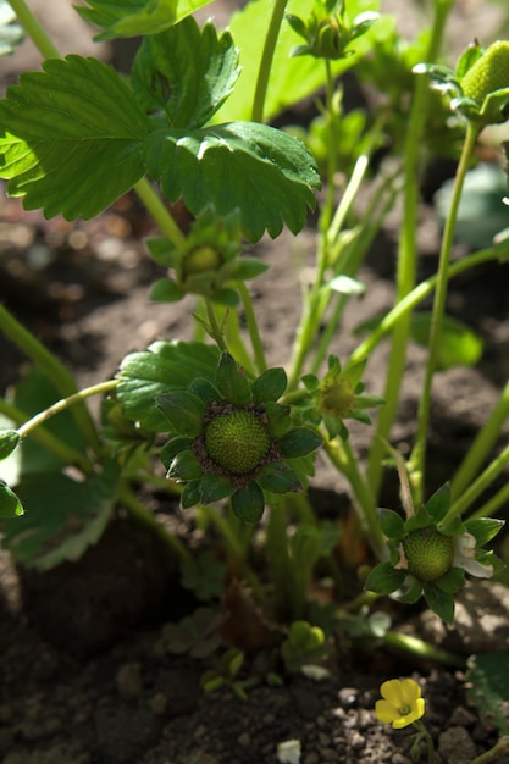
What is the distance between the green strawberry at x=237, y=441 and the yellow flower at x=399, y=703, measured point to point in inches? 2.1 inches
